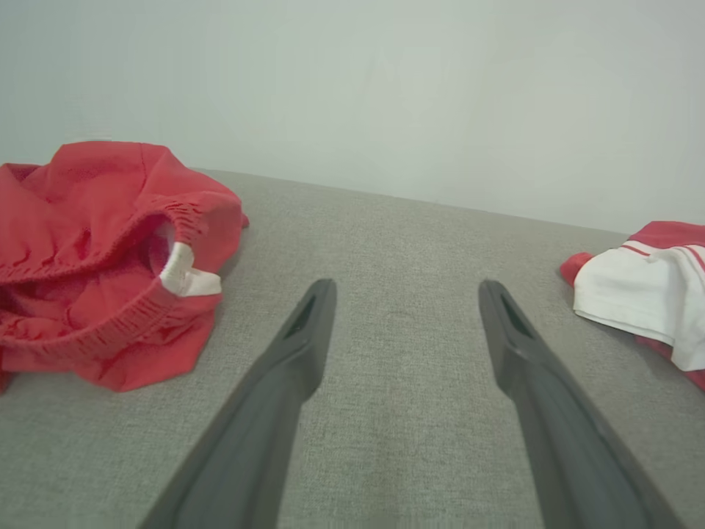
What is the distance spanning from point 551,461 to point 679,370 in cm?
27.0

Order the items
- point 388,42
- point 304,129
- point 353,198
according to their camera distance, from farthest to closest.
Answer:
point 304,129, point 388,42, point 353,198

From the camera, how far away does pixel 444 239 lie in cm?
35.7

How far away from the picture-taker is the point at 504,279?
302mm

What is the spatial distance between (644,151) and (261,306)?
0.70 metres

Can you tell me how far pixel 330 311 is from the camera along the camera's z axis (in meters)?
0.10

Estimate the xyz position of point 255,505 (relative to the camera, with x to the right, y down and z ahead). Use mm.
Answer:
(-16, 39, 58)

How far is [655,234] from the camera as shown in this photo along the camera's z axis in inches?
12.03

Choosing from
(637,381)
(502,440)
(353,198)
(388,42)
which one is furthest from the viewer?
(388,42)

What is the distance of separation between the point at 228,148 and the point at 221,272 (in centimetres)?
43.0

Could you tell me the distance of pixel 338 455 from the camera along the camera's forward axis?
178 mm

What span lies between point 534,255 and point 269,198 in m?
0.29

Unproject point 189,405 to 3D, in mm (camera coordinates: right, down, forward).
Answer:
(-87, 76, 196)

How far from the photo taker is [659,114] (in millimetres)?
541

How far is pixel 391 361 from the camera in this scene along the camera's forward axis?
0.22 m

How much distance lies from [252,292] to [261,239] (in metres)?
0.07

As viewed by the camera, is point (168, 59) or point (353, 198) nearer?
point (353, 198)

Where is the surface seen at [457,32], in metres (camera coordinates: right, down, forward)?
(0.156, -0.345, 0.522)

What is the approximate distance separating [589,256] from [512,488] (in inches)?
9.43

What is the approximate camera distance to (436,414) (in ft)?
0.64

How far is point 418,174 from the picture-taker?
0.64 m

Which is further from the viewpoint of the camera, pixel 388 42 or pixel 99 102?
pixel 99 102

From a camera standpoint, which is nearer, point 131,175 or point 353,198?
point 131,175
